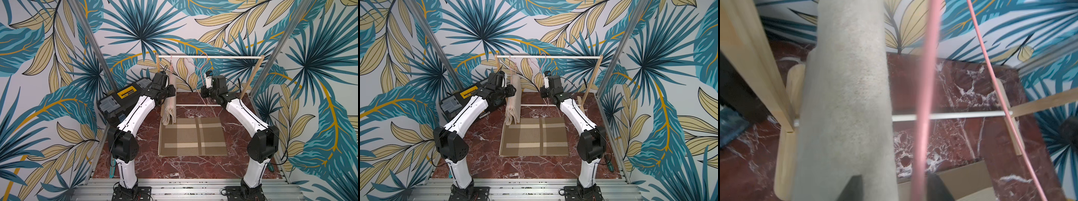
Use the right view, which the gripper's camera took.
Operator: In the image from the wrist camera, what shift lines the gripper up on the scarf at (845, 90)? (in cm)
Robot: Left by 3.6 cm, up by 2.6 cm
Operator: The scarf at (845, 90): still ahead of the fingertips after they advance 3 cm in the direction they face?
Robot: Yes
